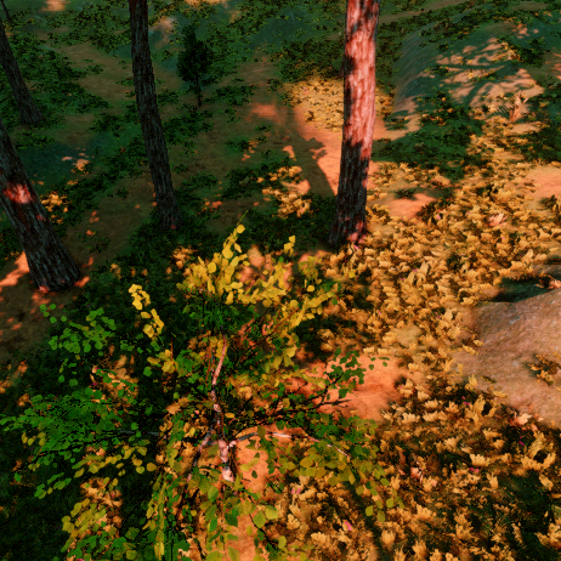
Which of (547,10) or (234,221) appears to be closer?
(234,221)

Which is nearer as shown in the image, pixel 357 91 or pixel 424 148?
pixel 357 91

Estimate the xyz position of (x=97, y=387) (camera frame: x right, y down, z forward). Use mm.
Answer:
(-4261, 2502, 8486)

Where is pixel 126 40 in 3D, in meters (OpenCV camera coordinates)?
(-10.31, -15.88, 25.51)

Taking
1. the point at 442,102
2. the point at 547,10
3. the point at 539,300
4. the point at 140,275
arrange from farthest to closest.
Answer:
the point at 547,10 > the point at 442,102 > the point at 140,275 > the point at 539,300

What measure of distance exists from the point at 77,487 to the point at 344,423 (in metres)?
5.70

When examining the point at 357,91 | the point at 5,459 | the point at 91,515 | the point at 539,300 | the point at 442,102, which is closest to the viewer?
the point at 91,515

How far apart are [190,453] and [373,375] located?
14.1 feet

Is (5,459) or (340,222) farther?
(340,222)

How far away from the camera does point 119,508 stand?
6.69 m

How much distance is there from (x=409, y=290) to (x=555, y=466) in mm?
4673

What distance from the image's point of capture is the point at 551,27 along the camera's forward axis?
59.6 ft

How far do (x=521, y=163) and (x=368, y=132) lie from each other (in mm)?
6406

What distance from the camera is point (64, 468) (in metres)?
7.20

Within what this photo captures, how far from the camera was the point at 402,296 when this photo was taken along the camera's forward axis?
1008 cm

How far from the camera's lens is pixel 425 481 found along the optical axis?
261 inches

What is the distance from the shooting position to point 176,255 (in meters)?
12.0

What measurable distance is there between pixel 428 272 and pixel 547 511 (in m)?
5.94

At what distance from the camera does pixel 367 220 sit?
41.6ft

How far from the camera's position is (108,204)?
13.9 metres

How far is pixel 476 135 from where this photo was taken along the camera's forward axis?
15183mm

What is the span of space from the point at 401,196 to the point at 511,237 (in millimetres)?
3461

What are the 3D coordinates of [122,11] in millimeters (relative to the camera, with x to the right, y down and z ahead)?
(-12171, -20383, 29247)
